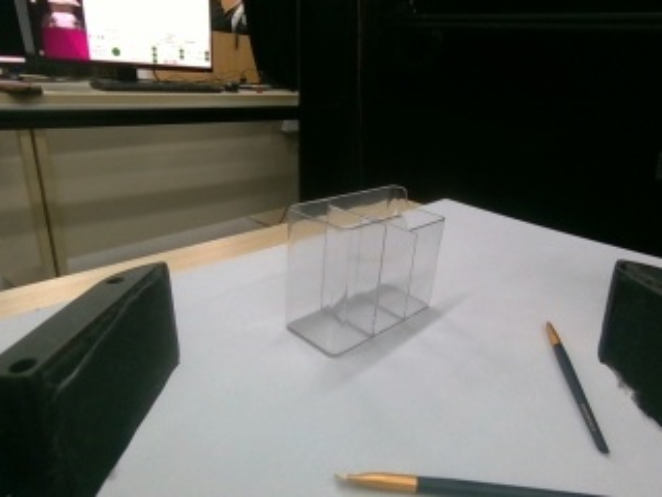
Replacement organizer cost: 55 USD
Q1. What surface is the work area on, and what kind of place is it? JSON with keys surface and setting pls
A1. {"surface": "table with a white covering", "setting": "indoor workspace"}

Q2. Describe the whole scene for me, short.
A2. A clear divided plastic container stands on a white-covered table, with two dark-handled, gold-banded brushes lying nearer the camera. Black gripper fingers show at the left and right edges. Behind is a desk with a lit monitor, and the upper right is mostly black.

Q3. Between point (114, 419) and the box seen at (360, 266), which is nearer the lens? Answer in a sentence.
A3. Depth-wise, of the box seen at (360, 266) and point (114, 419), the nearer is point (114, 419).

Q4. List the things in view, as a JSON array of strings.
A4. ["clear plastic divided container", "dark-handled brush", "dark-handled brush", "black gripper finger", "black gripper finger", "monitor", "keyboard"]

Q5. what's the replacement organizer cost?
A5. 55 USD

